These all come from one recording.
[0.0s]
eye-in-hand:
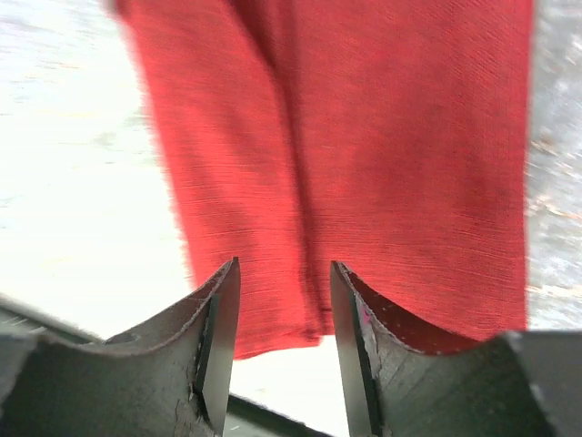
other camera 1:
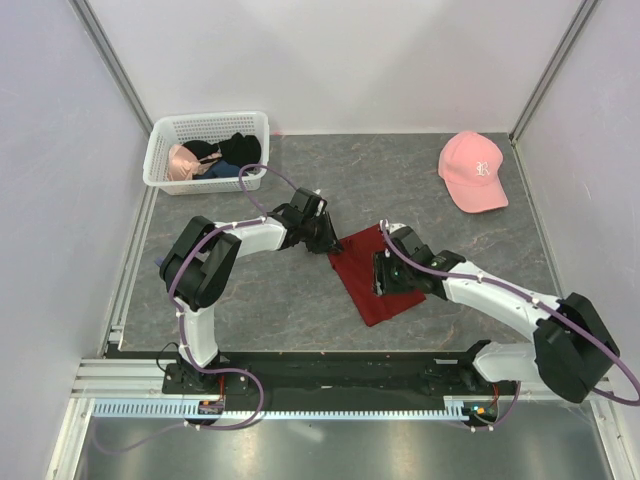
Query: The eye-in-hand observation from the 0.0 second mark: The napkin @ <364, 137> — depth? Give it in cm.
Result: 16.7 centimeters
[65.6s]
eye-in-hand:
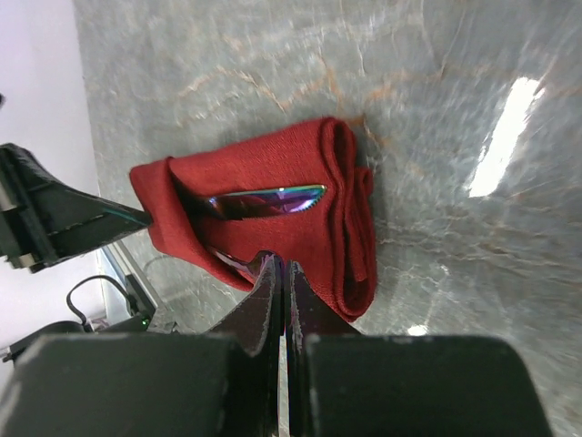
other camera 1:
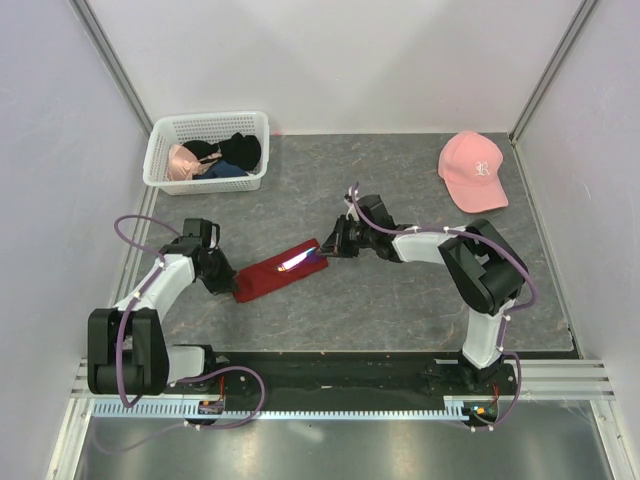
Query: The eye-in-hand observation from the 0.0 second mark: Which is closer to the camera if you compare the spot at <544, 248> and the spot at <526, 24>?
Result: the spot at <526, 24>
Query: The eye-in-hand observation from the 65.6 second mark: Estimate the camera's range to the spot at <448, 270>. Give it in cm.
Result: 13.8 centimeters
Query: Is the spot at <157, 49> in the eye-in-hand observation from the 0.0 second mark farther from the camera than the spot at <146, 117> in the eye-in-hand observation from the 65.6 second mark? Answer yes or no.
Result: no
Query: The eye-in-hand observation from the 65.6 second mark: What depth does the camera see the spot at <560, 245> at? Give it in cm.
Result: 10.7 centimeters
